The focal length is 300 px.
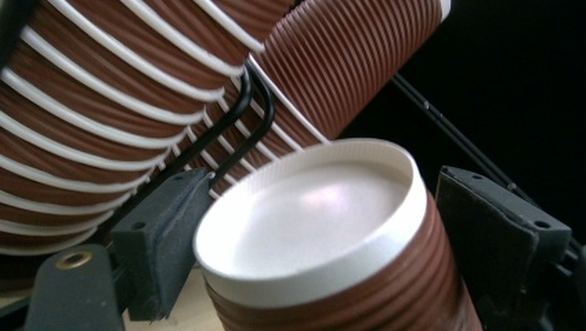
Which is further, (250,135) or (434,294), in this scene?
(250,135)

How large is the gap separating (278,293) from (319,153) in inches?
1.85

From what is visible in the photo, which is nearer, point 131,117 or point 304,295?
point 304,295

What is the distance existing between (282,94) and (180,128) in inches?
2.43

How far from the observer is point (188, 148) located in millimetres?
145

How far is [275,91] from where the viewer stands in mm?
167

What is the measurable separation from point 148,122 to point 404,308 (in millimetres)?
103

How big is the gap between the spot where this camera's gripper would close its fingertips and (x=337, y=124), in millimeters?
88

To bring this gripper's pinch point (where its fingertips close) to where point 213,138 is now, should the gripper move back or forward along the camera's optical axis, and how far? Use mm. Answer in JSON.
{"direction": "forward", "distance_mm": 31}

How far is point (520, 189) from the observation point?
93.3 cm

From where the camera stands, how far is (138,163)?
0.418 feet

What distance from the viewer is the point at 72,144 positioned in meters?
0.10

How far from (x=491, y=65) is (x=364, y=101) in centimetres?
108.5

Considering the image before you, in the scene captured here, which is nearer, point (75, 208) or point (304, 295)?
point (304, 295)

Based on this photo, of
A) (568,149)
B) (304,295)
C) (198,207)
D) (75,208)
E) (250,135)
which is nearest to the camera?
(304,295)

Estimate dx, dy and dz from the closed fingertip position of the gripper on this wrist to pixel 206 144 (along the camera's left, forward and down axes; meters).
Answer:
(0.052, 0.032, -0.018)

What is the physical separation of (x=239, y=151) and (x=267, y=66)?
0.05 metres

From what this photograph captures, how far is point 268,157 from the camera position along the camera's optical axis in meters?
0.18

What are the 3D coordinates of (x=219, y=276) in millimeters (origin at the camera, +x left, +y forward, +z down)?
(17, 68, 25)

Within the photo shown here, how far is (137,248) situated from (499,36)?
1.29m

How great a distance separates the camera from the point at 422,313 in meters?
0.07

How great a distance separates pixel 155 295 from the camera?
0.07 metres

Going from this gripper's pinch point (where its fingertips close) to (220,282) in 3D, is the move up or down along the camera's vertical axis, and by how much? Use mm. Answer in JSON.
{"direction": "down", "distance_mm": 19}

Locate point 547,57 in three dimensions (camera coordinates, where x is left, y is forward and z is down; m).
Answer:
(-0.810, 0.947, -0.346)

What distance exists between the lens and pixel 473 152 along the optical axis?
1.01m

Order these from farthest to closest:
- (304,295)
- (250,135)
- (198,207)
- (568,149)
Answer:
(568,149) > (250,135) > (198,207) > (304,295)

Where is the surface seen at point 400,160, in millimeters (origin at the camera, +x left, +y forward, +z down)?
(-29, 83, -1)
